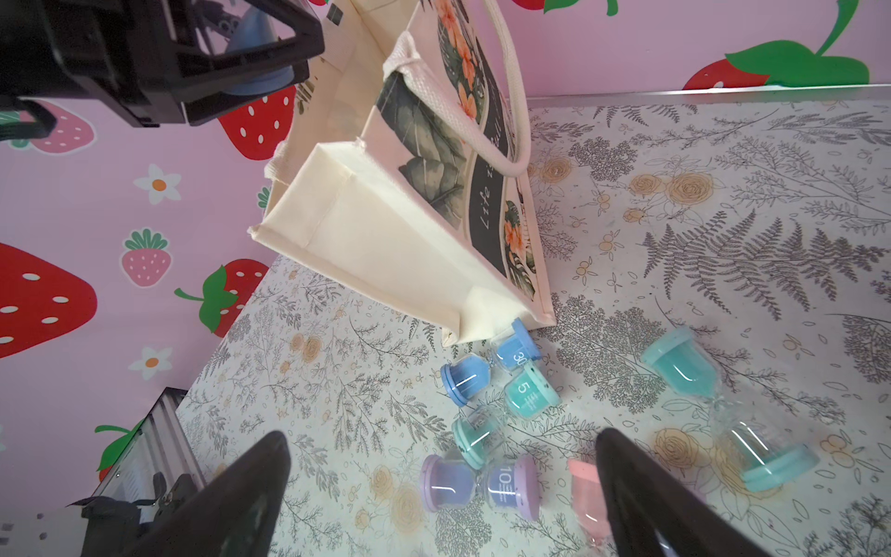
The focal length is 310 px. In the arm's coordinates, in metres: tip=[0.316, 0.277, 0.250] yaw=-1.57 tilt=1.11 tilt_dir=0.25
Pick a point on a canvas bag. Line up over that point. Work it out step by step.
Canvas bag: pixel (459, 252)
Going straight down, the gripper lands at: (561, 482)
Error right in the image: about -0.020 m
Error up in the image: about 0.124 m
Image right, in the arm's axes = (cos(yaw), sin(yaw)) = (cos(-1.57), sin(-1.57)) = (0.001, -1.000)
Image up, in the arm's axes = (-sin(yaw), cos(yaw)) = (1.000, 0.001)
Move = error right * image right + error up * image up = -0.020 * (0.001, -1.000) + 0.124 * (1.000, 0.001) = (0.124, 0.020) m
New position = tip + move = (0.316, 0.277) + (0.124, 0.020) = (0.440, 0.297) m
Distance to move = sqrt(0.124^2 + 0.020^2) = 0.126 m
Lined up before moving (within 0.02 m)? 0.126 >= 0.02, so no
